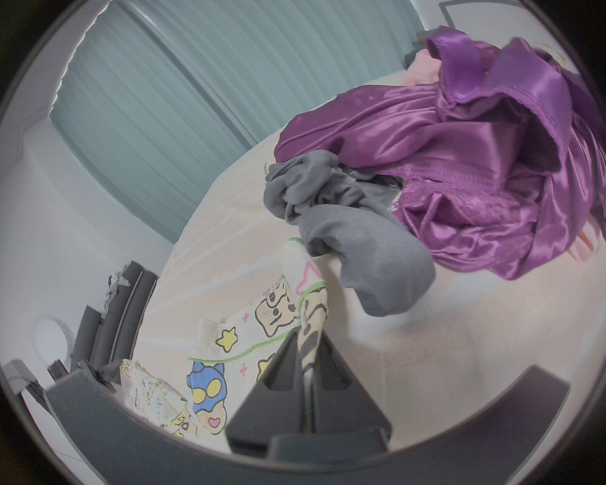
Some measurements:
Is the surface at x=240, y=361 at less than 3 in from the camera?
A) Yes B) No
B)
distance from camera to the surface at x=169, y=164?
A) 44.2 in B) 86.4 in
A)
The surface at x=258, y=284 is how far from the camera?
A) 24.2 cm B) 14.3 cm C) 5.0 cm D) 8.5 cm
B)
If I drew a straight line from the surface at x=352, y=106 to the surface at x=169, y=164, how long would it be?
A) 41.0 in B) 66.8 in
B)
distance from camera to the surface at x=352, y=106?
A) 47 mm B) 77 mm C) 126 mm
C)
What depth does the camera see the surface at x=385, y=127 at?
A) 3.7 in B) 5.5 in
A)
